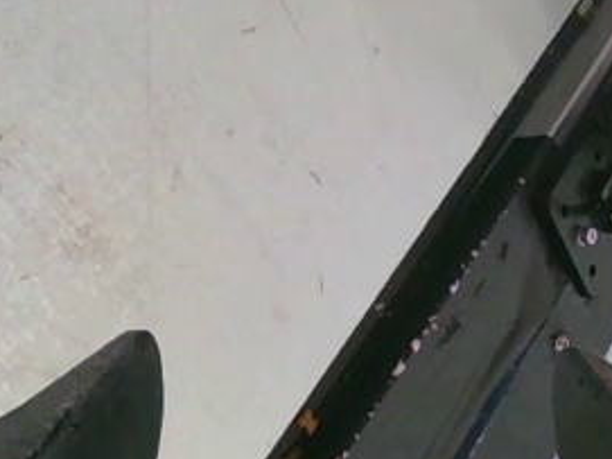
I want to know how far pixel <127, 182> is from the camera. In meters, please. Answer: ~0.30 meters
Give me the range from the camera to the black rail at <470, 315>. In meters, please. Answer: ~0.42 meters
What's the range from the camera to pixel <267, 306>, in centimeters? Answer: ~34 centimeters
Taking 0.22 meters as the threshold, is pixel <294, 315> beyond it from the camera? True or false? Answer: True
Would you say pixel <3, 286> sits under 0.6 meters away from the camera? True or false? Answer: True
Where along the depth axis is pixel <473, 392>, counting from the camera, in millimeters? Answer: ~424 millimeters
